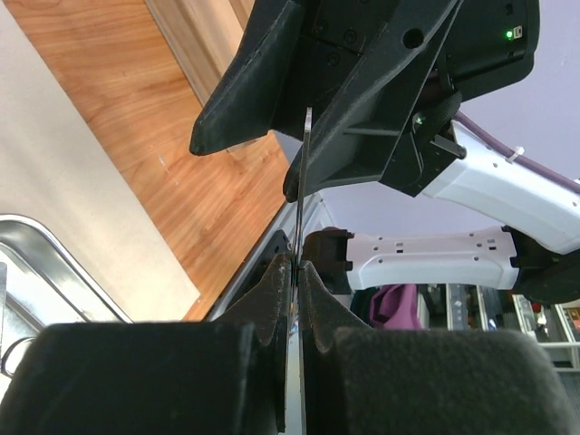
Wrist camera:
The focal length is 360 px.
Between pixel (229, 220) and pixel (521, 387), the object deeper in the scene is pixel (229, 220).
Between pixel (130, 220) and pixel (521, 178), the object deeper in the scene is pixel (130, 220).
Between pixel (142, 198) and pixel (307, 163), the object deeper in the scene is pixel (142, 198).
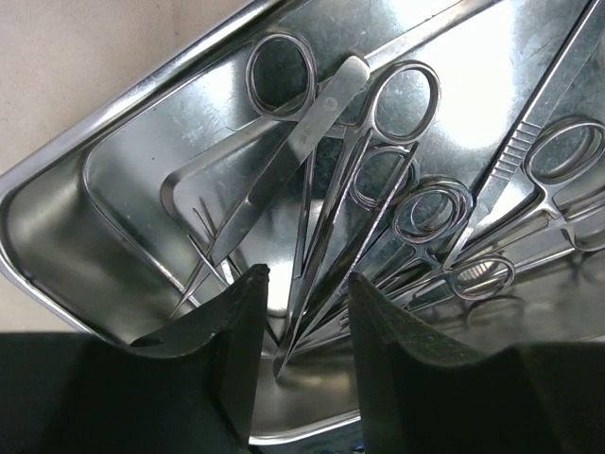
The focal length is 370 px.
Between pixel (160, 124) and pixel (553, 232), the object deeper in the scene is pixel (553, 232).
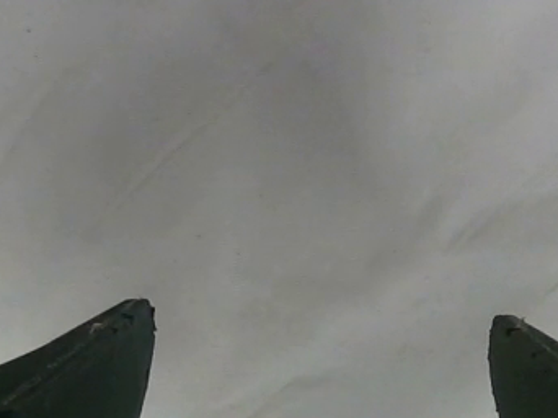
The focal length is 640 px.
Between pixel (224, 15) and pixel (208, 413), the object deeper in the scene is pixel (208, 413).
